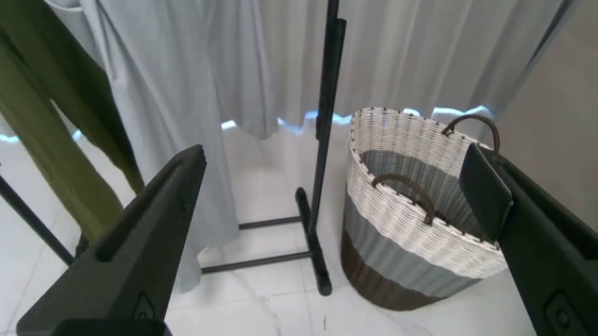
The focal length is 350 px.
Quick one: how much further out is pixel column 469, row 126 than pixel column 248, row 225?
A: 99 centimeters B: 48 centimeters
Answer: B
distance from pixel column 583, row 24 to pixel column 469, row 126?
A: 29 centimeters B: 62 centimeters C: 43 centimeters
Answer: B
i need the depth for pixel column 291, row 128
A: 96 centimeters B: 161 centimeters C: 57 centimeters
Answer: B
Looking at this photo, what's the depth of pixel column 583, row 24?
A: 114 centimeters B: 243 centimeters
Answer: A
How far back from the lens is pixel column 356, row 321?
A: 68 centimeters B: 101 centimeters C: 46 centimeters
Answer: B
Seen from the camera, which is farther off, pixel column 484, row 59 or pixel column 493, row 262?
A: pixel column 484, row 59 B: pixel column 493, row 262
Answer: A
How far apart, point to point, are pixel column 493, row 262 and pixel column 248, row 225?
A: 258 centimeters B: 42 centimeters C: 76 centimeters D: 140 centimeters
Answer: C
